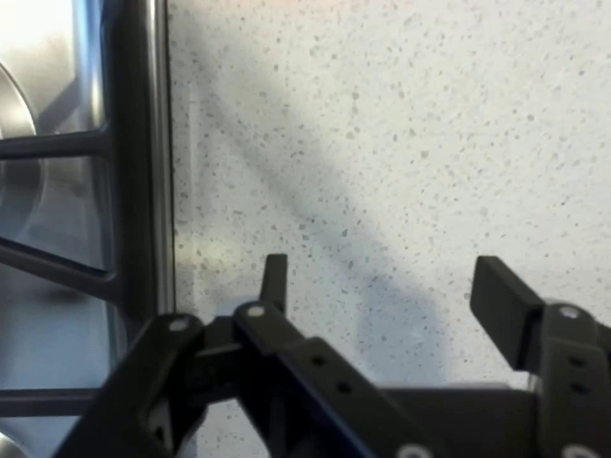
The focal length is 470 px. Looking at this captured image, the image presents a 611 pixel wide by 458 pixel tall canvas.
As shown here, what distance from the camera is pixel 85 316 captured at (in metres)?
0.29

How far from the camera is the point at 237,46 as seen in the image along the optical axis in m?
0.24

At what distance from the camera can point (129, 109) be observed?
206 millimetres

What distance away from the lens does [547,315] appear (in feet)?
0.40

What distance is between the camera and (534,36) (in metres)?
0.25

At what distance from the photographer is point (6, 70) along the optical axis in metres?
0.24

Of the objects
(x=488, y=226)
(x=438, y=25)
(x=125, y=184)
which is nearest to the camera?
(x=125, y=184)

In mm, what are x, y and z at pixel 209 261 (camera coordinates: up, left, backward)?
(-19, 55, -265)

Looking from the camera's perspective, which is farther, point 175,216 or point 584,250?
point 584,250

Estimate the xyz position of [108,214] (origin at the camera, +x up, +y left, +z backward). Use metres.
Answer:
(0.007, 0.099, -0.231)

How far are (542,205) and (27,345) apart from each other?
1.064ft

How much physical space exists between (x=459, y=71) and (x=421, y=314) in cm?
14.1

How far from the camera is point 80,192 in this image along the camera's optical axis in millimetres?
265

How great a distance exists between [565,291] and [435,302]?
82 millimetres

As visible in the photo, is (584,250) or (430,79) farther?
(584,250)

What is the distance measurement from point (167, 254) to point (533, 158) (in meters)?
0.21

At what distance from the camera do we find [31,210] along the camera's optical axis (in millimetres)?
266

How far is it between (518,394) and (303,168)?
18.1 centimetres

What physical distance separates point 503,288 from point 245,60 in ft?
0.56

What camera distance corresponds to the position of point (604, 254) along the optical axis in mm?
287

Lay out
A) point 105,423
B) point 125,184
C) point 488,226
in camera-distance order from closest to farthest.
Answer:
point 105,423, point 125,184, point 488,226

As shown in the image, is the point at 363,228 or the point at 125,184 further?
the point at 363,228

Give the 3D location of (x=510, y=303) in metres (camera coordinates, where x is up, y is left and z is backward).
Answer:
(-0.022, -0.060, -0.139)
